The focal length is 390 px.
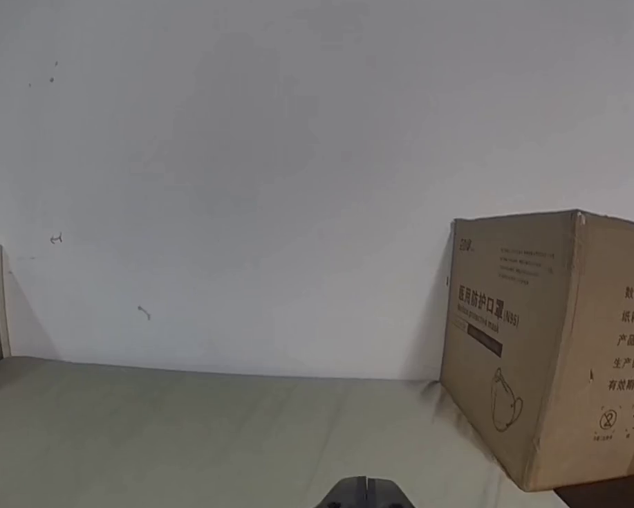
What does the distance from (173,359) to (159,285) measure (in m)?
0.230

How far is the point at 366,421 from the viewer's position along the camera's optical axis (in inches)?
32.40

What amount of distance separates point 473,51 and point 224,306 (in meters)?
1.097

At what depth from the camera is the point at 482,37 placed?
108.8cm

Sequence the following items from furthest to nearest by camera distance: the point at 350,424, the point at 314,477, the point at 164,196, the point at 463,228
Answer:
the point at 164,196
the point at 463,228
the point at 350,424
the point at 314,477

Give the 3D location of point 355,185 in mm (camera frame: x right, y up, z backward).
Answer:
(106, 197, -1123)

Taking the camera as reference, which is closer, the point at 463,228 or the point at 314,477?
the point at 314,477

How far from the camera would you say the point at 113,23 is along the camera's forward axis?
1.094 meters

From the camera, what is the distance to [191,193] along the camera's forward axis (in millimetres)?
1124

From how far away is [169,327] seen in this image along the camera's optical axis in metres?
1.137

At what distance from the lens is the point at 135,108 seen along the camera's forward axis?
1.110 m

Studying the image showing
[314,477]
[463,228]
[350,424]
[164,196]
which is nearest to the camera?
[314,477]

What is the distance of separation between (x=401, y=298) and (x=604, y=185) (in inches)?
32.65

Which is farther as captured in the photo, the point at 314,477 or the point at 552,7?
the point at 552,7

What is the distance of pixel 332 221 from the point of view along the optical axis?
112.7 centimetres

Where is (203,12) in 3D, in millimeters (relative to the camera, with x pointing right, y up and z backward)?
(-371, 772, -1094)

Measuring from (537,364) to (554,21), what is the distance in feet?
3.988

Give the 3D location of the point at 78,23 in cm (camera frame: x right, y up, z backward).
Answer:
(-84.2, 82.9, -109.2)

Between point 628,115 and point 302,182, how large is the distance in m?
1.191

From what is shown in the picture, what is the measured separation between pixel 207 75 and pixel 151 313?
2.399 ft

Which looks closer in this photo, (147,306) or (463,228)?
(463,228)

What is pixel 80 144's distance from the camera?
111.4 centimetres

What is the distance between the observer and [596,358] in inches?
20.42
